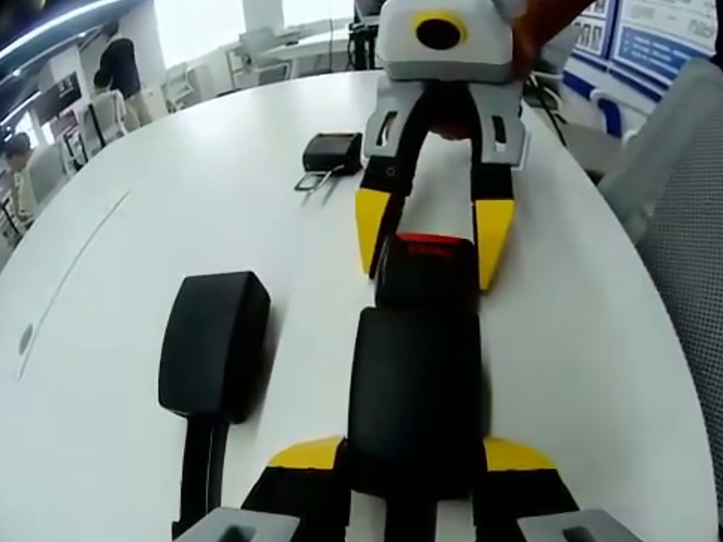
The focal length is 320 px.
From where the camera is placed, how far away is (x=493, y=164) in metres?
0.155

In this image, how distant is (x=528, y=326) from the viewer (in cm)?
14.4

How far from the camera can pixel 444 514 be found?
92 millimetres

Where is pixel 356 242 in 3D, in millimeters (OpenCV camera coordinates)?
(-3, -18, 201)

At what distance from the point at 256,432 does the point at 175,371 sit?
48 millimetres

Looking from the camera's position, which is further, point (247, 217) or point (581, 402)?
point (247, 217)

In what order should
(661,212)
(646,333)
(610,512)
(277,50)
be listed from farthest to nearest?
(277,50) > (661,212) > (646,333) > (610,512)

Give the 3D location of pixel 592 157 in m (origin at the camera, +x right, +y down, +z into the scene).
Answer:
(0.785, -0.417, 0.834)

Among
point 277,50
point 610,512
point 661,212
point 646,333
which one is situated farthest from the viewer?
point 277,50

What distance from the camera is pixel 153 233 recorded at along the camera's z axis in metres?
0.253

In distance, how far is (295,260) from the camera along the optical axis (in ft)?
0.649

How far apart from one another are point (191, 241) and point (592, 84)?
2.512m

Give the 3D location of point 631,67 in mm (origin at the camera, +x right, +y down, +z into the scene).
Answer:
(1533, -1283, 1060)

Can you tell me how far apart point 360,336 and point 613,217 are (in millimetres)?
226

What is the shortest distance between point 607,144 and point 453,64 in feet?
4.160

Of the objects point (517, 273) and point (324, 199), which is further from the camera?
point (324, 199)

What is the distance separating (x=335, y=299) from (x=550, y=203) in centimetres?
17.8

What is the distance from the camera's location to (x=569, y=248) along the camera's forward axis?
0.176m

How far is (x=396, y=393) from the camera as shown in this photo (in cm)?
10.1

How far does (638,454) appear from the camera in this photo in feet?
0.276

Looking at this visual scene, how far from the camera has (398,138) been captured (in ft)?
0.582

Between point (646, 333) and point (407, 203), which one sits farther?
point (407, 203)

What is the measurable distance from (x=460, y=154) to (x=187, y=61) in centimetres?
520.2
